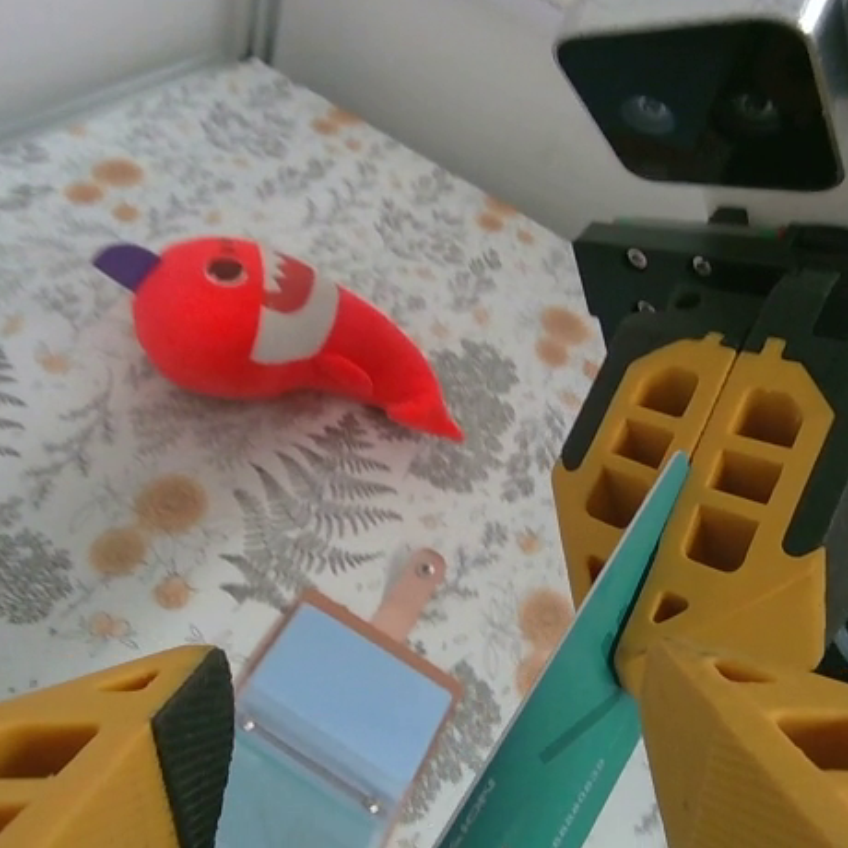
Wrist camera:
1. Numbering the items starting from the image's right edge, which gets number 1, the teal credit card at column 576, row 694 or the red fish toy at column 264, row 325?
The teal credit card
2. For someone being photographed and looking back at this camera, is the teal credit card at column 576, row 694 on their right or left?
Left
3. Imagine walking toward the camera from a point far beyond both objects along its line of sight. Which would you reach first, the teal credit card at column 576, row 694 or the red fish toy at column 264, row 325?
The red fish toy
